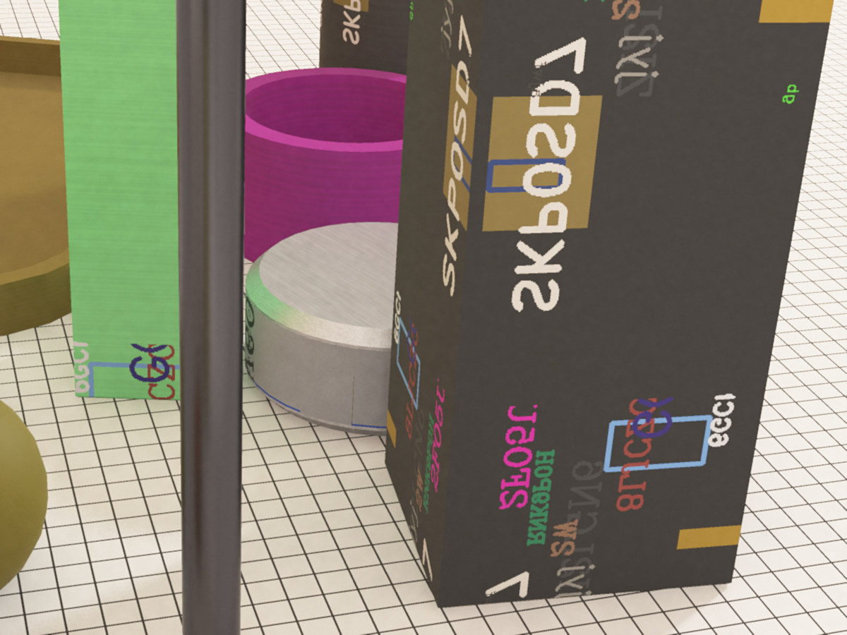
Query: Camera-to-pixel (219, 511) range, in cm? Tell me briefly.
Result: Somewhere near 30.5 centimetres.
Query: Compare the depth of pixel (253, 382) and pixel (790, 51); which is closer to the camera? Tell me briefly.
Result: Pixel (790, 51), it seems.
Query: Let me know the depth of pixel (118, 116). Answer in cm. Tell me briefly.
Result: It's roughly 43.4 centimetres from the lens.
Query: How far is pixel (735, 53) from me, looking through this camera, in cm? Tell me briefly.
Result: Somewhere near 34.0 centimetres.
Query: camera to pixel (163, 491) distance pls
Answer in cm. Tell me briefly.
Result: Close to 43.0 centimetres.
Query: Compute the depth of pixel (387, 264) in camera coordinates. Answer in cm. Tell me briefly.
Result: It's 48.7 centimetres away.
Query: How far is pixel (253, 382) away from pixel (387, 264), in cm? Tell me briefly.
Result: Approximately 5.5 centimetres.
